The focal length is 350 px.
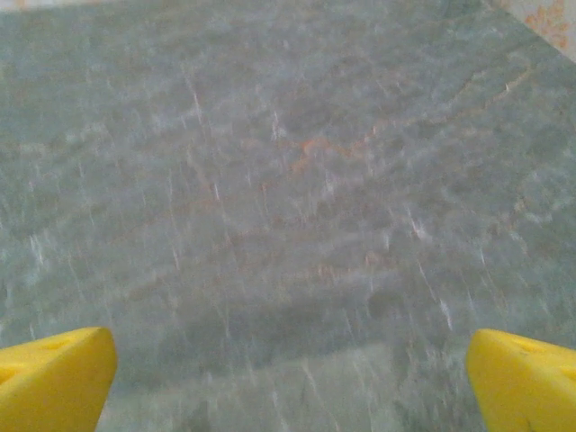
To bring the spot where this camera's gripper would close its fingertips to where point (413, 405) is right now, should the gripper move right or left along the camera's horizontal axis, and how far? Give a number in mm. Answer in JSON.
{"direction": "right", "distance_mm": 44}

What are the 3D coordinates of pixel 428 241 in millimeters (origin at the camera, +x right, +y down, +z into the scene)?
(65, 14, 167)

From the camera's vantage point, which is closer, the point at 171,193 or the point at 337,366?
the point at 337,366

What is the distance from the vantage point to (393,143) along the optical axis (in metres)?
0.208

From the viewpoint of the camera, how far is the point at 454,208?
17.8cm

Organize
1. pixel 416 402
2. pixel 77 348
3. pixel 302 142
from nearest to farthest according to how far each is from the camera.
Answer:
pixel 77 348 → pixel 416 402 → pixel 302 142

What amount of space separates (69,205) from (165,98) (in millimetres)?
99

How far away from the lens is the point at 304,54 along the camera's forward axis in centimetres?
27.3

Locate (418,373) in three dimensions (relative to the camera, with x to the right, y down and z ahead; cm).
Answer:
(4.8, 6.0, 13.2)

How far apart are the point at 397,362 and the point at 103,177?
0.180 meters

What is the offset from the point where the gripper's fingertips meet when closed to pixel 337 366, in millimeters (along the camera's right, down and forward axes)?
(17, 24, 41)

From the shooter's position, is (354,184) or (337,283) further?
(354,184)

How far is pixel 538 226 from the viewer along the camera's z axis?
16.9cm

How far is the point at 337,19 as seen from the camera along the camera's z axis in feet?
1.006

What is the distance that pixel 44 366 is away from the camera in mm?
71

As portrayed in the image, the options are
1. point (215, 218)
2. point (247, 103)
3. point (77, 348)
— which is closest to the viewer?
point (77, 348)

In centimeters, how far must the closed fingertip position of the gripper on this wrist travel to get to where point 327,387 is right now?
4.9

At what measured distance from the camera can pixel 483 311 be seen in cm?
14.5

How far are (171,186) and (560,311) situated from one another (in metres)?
0.193

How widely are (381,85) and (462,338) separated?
174 millimetres

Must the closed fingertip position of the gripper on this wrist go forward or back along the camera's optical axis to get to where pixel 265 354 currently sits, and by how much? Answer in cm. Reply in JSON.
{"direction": "forward", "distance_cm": 4.5}

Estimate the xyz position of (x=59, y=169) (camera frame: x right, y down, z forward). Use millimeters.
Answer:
(-137, -26, 206)

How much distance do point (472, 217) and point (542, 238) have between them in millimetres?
32

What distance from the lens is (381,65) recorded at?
260mm

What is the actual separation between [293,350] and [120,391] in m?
0.068

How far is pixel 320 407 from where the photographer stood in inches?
4.98

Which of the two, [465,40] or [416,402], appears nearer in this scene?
[416,402]
